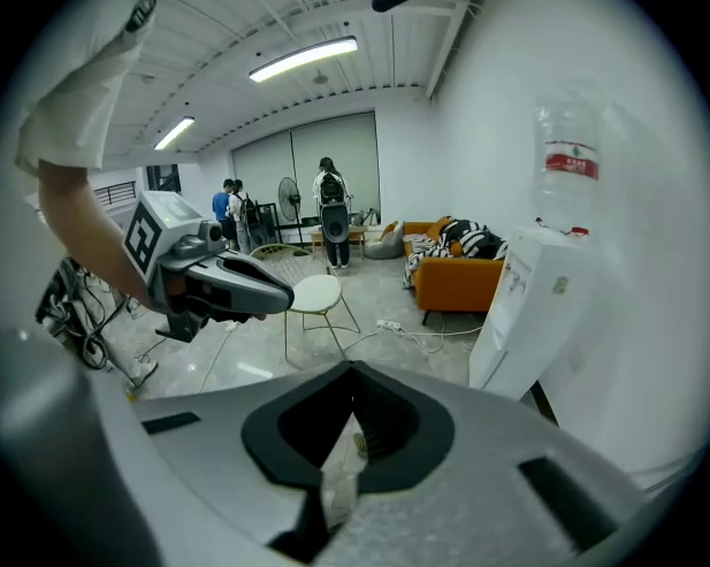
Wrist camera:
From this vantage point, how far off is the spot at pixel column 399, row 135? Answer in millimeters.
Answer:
Around 2512 mm
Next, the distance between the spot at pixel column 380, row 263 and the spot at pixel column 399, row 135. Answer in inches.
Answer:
Around 95.5 in
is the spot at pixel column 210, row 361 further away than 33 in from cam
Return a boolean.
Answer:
True
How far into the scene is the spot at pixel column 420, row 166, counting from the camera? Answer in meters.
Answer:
Around 2.656 m
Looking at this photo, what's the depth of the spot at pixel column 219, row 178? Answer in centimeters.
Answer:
Around 360.1 cm
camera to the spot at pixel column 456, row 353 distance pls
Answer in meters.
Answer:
Around 1.055 m
